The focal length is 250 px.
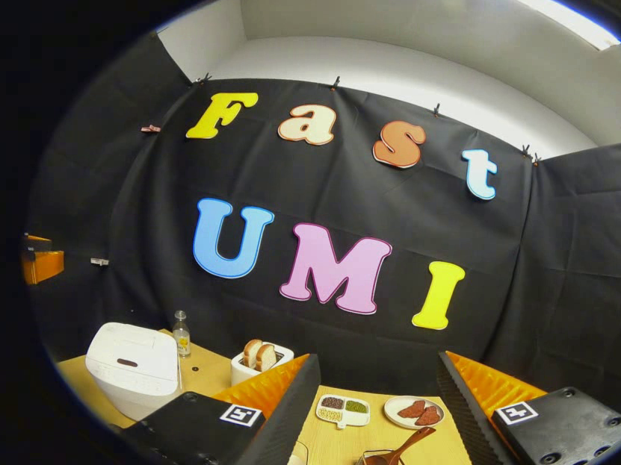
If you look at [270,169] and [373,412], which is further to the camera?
[270,169]

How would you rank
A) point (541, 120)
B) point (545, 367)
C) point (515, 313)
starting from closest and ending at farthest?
point (545, 367)
point (515, 313)
point (541, 120)

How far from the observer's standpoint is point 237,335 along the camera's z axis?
0.839 metres

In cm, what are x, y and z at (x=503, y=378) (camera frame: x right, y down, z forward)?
(8.7, 8.2, 6.6)

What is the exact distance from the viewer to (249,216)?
0.888 meters

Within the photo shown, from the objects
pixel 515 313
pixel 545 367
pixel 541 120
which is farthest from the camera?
pixel 541 120

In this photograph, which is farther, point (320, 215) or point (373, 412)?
point (320, 215)

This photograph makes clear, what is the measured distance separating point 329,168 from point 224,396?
88.9 centimetres

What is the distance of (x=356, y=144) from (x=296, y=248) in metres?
0.517

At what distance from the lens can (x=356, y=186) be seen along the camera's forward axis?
86.8cm

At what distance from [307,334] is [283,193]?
1.936ft

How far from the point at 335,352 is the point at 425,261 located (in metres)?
0.517

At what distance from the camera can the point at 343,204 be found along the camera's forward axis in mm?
861

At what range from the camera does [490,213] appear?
79.8 centimetres

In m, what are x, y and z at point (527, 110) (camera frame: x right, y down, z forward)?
(1.304, -0.994, 0.886)

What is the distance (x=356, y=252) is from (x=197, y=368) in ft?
2.434

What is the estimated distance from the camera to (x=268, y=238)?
0.870 metres

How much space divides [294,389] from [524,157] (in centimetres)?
142.4

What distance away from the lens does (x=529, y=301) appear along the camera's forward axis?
2.027 feet

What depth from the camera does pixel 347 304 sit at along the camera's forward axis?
31.64 inches

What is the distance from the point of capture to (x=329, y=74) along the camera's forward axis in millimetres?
1003

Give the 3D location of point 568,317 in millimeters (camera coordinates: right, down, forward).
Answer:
(863, 333, 406)
